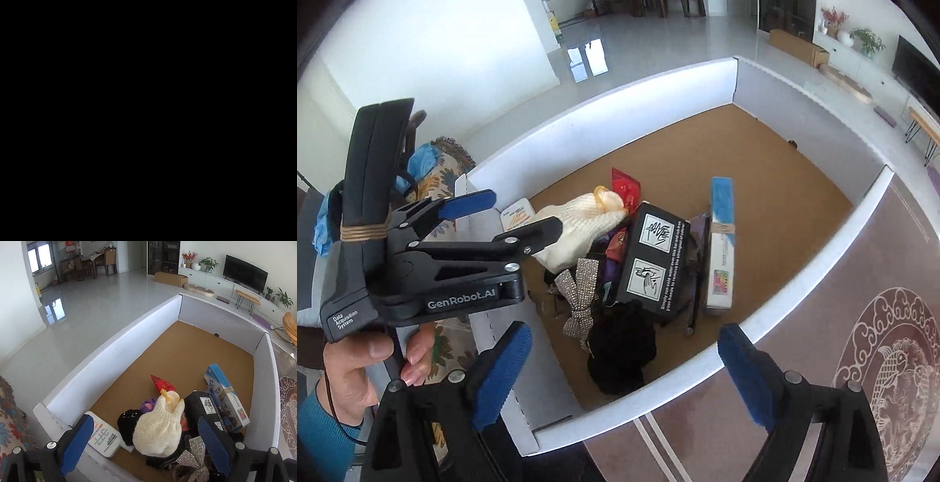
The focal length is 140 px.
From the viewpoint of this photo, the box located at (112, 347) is 218 mm away.
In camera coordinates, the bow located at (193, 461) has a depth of 123 mm.
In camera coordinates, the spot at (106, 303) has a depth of 1870 mm.
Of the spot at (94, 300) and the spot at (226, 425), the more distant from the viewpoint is the spot at (94, 300).
